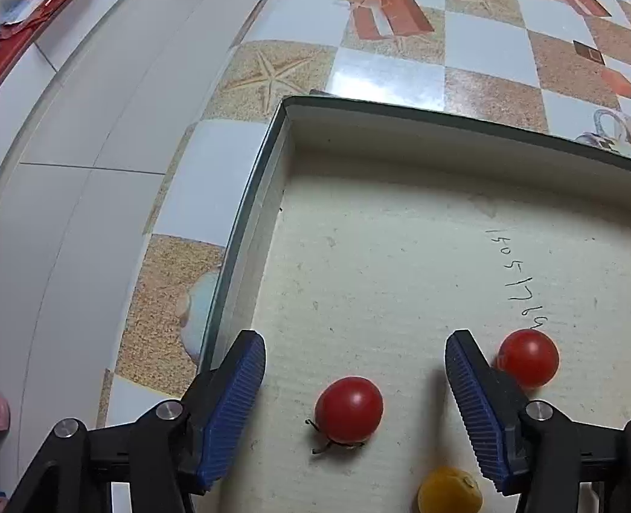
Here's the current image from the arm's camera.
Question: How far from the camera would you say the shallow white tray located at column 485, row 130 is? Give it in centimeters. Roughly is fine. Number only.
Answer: 13

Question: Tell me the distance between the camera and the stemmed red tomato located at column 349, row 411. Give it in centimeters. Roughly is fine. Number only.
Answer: 11

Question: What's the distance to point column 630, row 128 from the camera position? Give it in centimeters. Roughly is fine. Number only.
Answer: 16

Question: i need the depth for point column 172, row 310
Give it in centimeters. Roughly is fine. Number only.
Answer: 15

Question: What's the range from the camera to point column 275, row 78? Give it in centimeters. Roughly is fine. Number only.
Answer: 19

